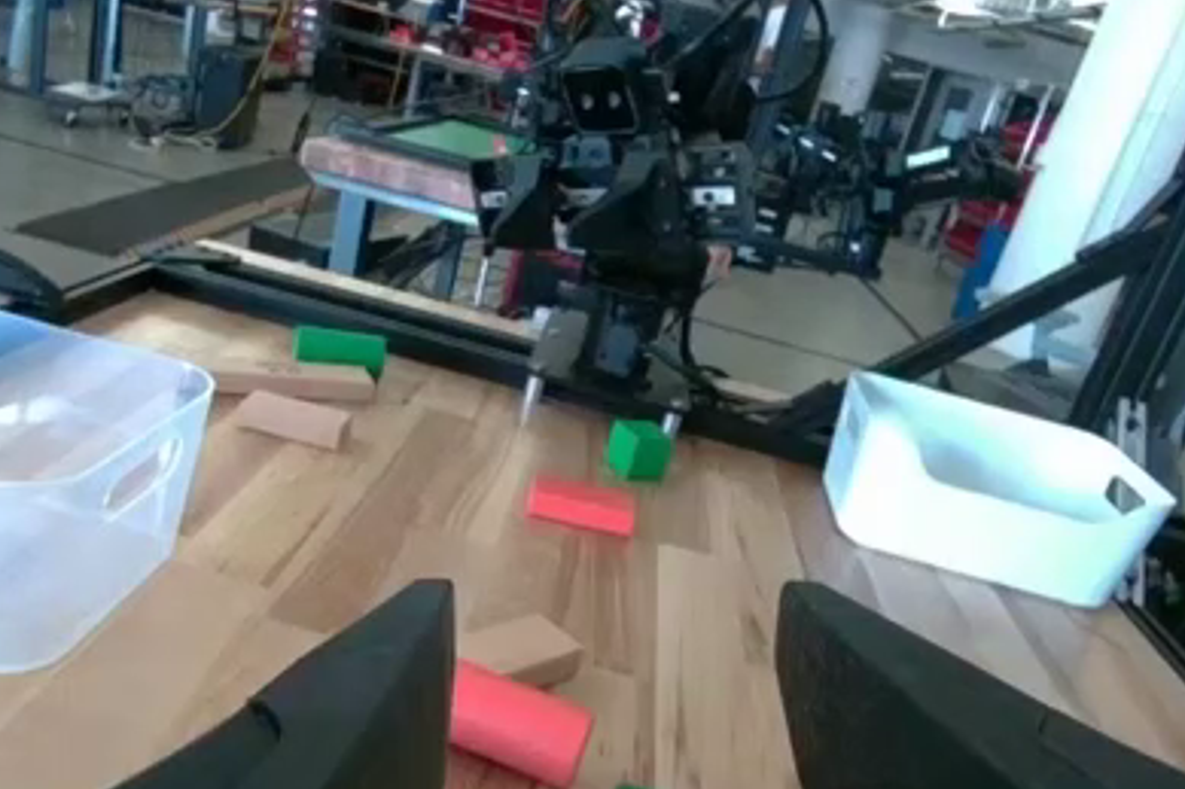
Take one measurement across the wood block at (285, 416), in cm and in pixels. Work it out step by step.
Physical span ≈ 6.6 cm
Opposite edges: (241, 405), (345, 432)
Span in pixels = √((345 - 241)² + (432 - 405)²) = 107 px
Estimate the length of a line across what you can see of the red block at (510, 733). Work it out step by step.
Physical span ≈ 2.8 cm
Opposite edges: (499, 762), (529, 688)
Span in pixels = √((529 - 499)² + (762 - 688)²) = 80 px
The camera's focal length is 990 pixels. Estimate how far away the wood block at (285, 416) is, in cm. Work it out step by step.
Distance = focal length · physical span / span in pixels = 990 · 6.6 / 107 = 61.1 cm
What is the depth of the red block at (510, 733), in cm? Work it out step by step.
Distance = focal length · physical span / span in pixels = 990 · 2.8 / 80 = 34.6 cm
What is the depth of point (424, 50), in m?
4.059
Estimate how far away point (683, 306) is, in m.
0.746
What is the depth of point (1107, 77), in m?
3.666
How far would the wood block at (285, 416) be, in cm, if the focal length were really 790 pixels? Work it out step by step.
Distance = focal length · physical span / span in pixels = 790 · 6.6 / 107 = 48.7 cm
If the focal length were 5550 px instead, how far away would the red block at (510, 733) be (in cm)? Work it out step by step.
Distance = focal length · physical span / span in pixels = 5550 · 2.8 / 80 = 194.2 cm
